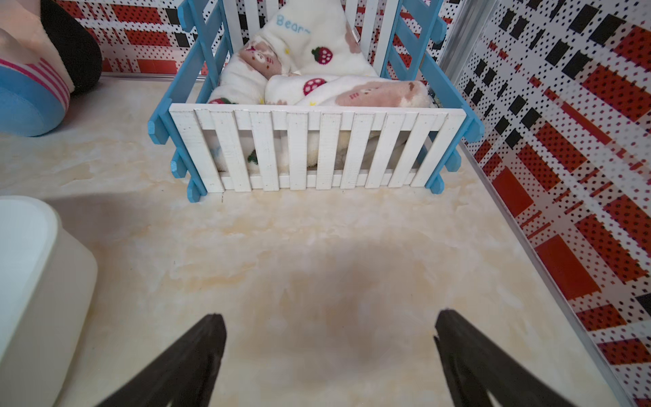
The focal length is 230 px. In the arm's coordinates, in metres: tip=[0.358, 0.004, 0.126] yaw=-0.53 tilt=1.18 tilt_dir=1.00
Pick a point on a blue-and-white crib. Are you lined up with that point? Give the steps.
Blue-and-white crib: pixel (317, 148)
Spot straight below the gripper: (312, 371)
Offset right in the image: about -0.005 m, after correcting for the viewing angle (in raw pixels, the point is right of the landing spot)
Offset up in the image: about 0.183 m
Image right, in the arm's axes = (cos(yaw), sin(yaw)) = (cos(-0.53), sin(-0.53)) = (0.863, -0.506)
Image up, in the arm's axes = (-sin(yaw), cos(yaw)) = (0.506, 0.863)
Move = offset right * image right + offset up * image up = -0.005 * (0.863, -0.506) + 0.183 * (0.506, 0.863) = (0.088, 0.160) m
Target = tip + move = (0.358, 0.004) + (0.088, 0.160) = (0.446, 0.164) m
Distance to move = sqrt(0.088^2 + 0.160^2) = 0.183 m
Lined up (within 0.02 m)? 0.183 >= 0.02, so no
